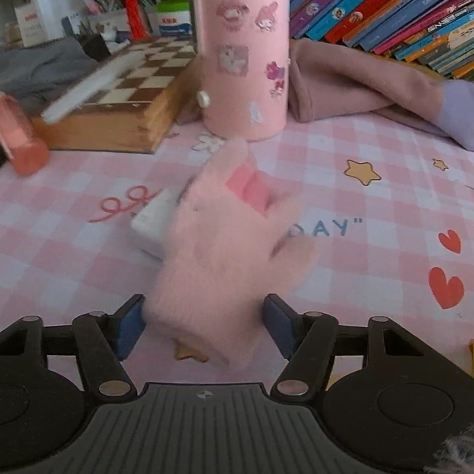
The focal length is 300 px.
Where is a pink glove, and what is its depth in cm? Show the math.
Position in the image: (225, 242)
Edge pixels: (173, 216), (286, 293)
Span in pixels = sqrt((286 - 173)^2 + (293 - 216)^2) = 137 px
Real span ≈ 7.8 cm
Depth = focal length * real span / span in pixels = 300 * 7.8 / 137 = 17.1 cm
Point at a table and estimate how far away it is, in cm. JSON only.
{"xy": [375, 209], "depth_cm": 20.9}
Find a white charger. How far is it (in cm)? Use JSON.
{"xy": [153, 217], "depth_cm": 18.5}
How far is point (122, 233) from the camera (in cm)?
21.5
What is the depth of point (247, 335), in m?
0.146
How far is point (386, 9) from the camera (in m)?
0.293
